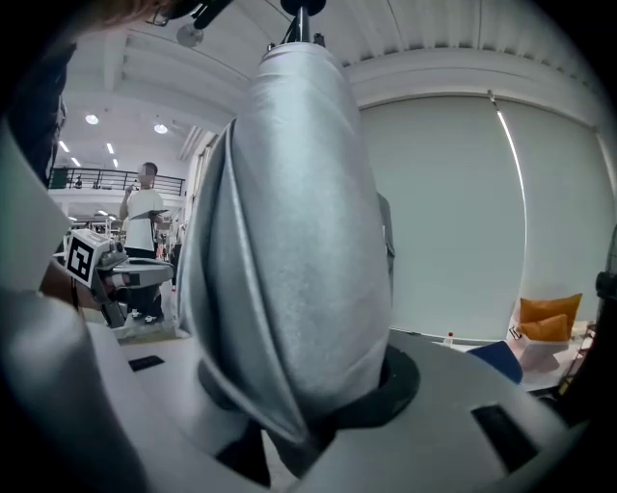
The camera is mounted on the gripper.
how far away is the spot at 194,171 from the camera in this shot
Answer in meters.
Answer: It's about 4.050 m away.
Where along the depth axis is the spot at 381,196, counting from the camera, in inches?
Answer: The spot at 381,196 sits about 28.2 in away.
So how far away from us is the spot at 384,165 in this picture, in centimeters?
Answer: Somewhere near 104.2 cm.
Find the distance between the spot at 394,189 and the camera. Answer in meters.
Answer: It's 1.013 m away.
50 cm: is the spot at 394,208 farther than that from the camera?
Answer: Yes.
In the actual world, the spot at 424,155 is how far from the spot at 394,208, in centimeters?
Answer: 50.8 cm or so.
